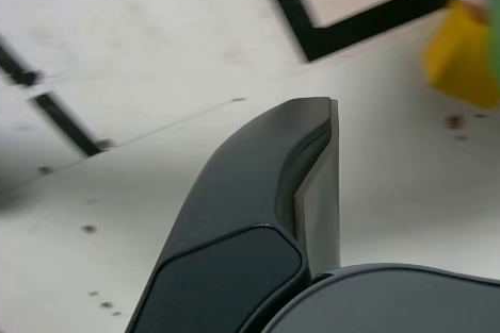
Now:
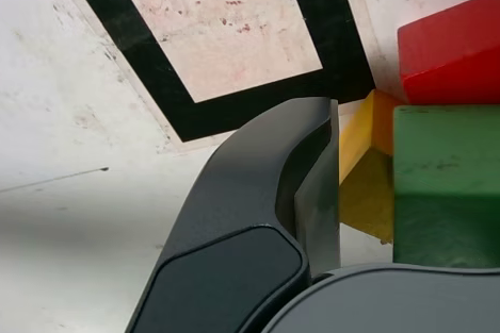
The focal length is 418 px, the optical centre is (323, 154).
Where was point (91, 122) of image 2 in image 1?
[234, 57]
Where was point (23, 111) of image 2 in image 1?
[182, 53]
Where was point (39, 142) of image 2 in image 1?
[189, 80]
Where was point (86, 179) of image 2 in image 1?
[222, 111]
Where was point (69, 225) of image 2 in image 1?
[199, 160]
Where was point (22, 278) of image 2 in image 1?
[148, 223]
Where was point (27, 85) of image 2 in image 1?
[189, 30]
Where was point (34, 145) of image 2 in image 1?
[184, 84]
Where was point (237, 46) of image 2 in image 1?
out of view
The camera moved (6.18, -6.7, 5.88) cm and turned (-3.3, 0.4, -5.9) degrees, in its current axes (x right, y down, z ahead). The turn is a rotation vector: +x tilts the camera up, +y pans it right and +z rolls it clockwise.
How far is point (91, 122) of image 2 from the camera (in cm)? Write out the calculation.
Same point in image 1: (234, 57)
Lens distortion: small
With the camera's turn undone = (234, 57) rotated by (3.3, -0.4, 5.9) degrees = (241, 22)
Shift in x = 241 - 91 = 150 px
Pixels from centre = 241 - 323 = -82 px
Depth = (focal length · move right - pixels from centre · move ahead) / shift = (418 · 6.18 - (-82) · 5.88) / 150 = (2583.24 - (-482.16)) / 150 = 3065.4 / 150 = 20.4 cm
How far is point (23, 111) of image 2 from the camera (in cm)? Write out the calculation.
Same point in image 1: (182, 53)
Lens distortion: small
With the camera's turn undone = (182, 53) rotated by (3.3, -0.4, 5.9) degrees = (189, 12)
Shift in x = 189 - 23 = 166 px
Pixels from centre = 189 - 323 = -134 px
Depth = (focal length · move right - pixels from centre · move ahead) / shift = (418 · 6.18 - (-134) · 5.88) / 166 = (2583.24 - (-787.92)) / 166 = 3371.16 / 166 = 20.3 cm
